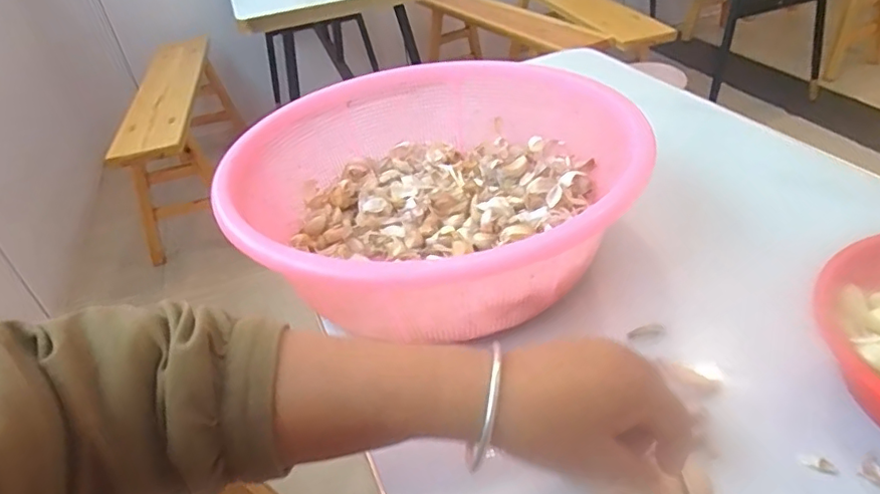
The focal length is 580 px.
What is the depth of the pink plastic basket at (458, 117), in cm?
56.1
